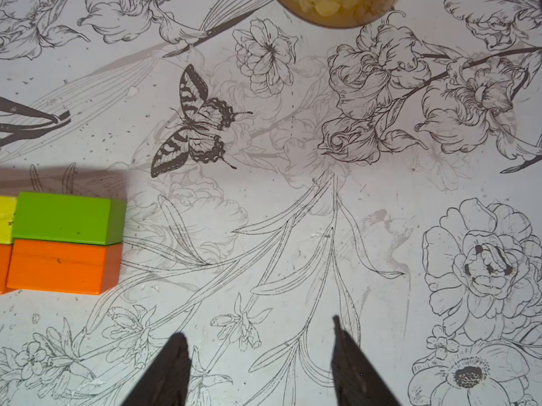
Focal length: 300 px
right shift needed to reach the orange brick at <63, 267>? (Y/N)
N.
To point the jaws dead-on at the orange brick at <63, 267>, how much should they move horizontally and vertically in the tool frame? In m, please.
0.131 m left, 0.049 m down.
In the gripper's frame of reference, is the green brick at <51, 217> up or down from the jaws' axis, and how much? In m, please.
0.023 m down.
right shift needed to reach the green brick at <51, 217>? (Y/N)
N.
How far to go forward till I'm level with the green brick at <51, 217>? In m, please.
0.106 m.
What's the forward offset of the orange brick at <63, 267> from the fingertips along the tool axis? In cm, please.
8.9 cm.
